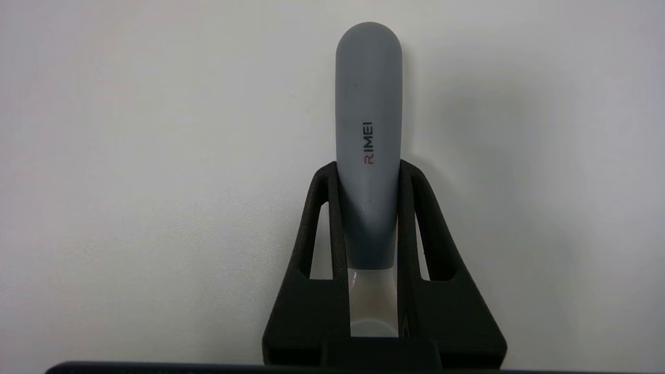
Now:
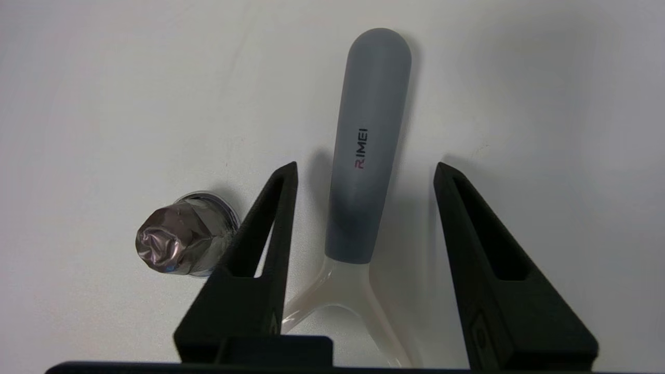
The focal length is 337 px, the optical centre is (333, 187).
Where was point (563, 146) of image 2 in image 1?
out of view
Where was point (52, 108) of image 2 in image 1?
out of view
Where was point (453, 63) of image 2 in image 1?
out of view
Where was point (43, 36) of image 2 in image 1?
out of view
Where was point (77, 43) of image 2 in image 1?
out of view
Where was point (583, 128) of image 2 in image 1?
out of view
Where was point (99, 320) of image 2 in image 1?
out of view
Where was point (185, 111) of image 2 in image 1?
out of view
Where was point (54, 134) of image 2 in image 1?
out of view
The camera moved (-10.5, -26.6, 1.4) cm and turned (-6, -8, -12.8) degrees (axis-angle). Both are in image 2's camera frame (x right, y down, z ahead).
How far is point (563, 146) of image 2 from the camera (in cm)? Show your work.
In image 1: out of view, so can't triangulate
Estimated depth ≈ 17.2 cm
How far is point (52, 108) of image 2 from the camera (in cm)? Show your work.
In image 1: out of view, so can't triangulate
Estimated depth ≈ 20.3 cm
